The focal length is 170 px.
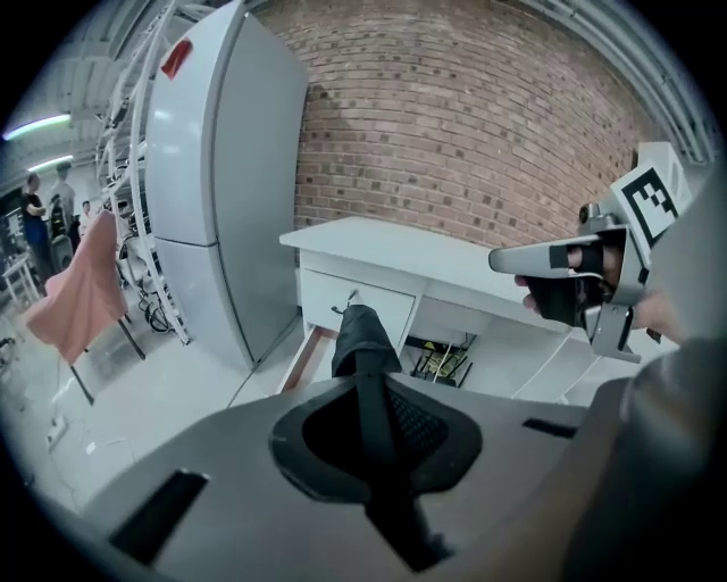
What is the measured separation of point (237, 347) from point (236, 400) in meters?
0.294

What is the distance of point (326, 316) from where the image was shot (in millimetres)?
509

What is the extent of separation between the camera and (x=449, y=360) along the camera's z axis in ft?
3.395

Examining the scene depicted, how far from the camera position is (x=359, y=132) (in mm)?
669

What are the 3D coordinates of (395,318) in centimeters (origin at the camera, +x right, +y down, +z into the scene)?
(8.3, 8.0, 44.9)

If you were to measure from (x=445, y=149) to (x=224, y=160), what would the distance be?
0.900 meters

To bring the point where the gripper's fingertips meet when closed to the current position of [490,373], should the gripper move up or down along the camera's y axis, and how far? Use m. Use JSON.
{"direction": "down", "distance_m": 0.360}

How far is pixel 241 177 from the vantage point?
0.466 metres

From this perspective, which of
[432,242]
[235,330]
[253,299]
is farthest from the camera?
[253,299]

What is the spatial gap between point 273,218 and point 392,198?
0.591m

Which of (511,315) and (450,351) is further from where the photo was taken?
(450,351)

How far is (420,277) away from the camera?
0.389 metres

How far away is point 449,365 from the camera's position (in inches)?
39.81

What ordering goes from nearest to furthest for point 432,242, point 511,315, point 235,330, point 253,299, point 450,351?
point 511,315 < point 432,242 < point 235,330 < point 253,299 < point 450,351

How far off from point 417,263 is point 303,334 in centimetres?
94.0

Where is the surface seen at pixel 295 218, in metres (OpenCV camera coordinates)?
(-0.418, -0.428, 0.958)

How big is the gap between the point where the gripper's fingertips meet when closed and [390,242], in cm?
38.6

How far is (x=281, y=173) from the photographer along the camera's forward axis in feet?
2.166

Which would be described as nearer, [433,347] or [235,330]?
[235,330]

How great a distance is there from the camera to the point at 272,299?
87.4 cm

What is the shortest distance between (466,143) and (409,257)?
0.762m

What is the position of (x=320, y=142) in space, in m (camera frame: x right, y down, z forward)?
(-0.229, -0.768, 0.722)

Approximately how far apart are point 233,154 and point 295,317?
1.023m

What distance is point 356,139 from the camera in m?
0.689

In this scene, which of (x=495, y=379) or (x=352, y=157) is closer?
(x=495, y=379)

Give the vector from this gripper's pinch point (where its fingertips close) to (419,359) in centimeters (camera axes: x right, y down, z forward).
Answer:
(35.1, 40.8, 93.1)

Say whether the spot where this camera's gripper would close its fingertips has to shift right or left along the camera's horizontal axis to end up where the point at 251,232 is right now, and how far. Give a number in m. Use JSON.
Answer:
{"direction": "left", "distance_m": 0.471}
